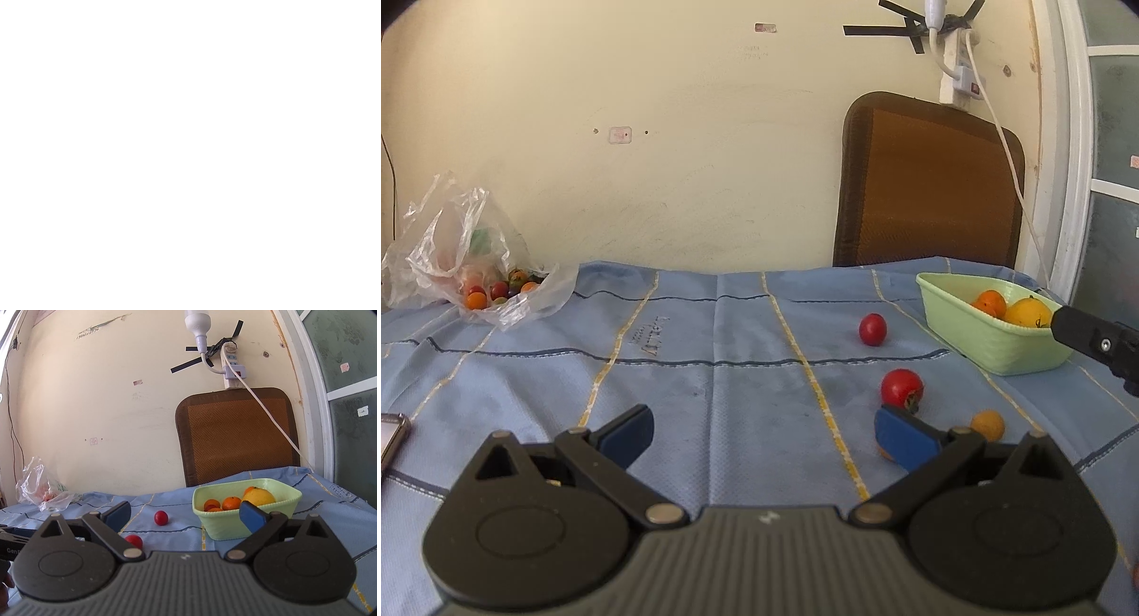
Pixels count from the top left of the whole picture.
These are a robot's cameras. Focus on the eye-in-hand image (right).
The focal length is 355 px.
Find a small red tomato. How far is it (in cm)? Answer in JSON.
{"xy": [872, 329], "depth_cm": 31.3}
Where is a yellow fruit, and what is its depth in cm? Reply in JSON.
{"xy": [1027, 310], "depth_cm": 28.8}
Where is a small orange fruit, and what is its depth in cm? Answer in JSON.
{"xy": [987, 424], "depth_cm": 18.8}
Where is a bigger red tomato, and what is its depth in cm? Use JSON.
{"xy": [900, 388], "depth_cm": 21.8}
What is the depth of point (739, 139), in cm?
44.5
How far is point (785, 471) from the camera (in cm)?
17.6
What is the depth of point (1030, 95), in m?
0.439
